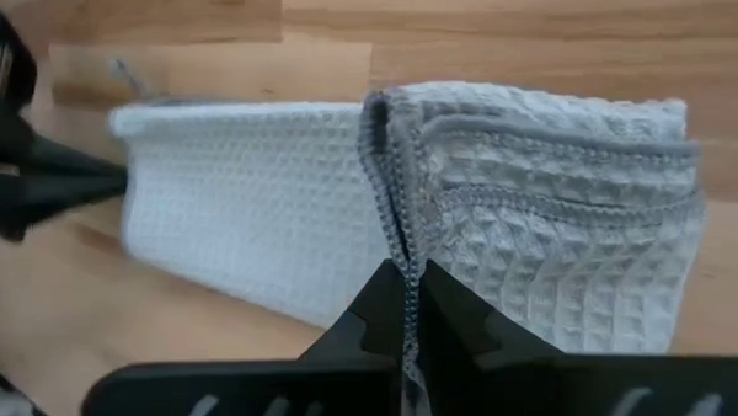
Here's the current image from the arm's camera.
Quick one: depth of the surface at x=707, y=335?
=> approximately 119 millimeters
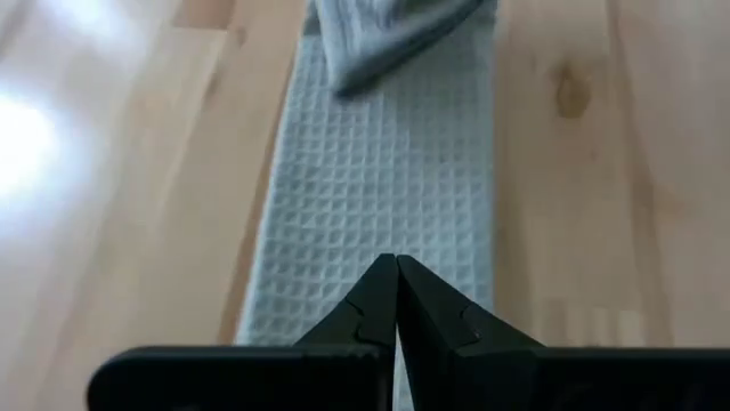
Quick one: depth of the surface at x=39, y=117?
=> approximately 202 millimeters
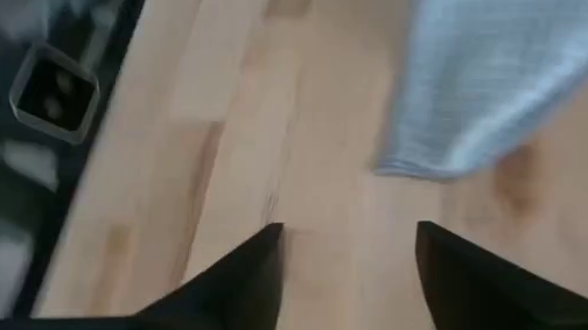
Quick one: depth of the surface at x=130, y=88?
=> approximately 261 millimeters
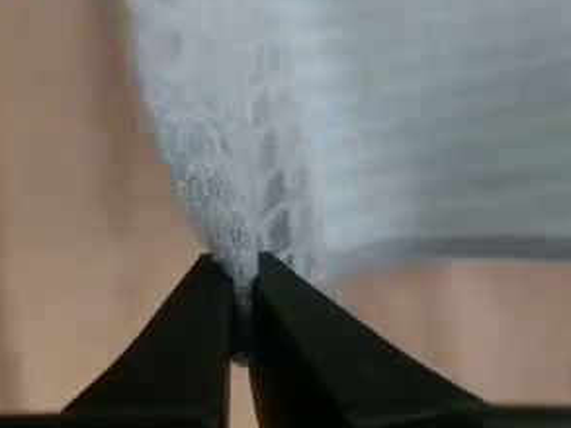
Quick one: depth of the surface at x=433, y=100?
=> approximately 162 millimeters
